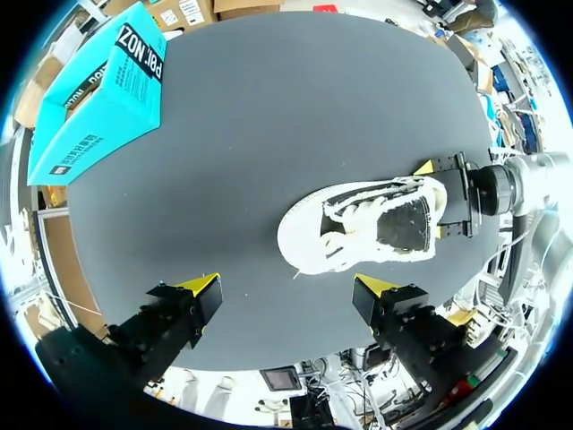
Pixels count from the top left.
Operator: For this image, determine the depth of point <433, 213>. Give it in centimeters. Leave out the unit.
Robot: 15.2
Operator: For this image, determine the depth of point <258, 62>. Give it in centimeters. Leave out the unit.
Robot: 23.1
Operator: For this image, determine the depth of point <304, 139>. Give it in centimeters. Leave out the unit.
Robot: 24.6
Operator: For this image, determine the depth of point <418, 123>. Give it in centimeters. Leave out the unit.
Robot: 25.7
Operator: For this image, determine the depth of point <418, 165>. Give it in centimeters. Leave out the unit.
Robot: 26.3
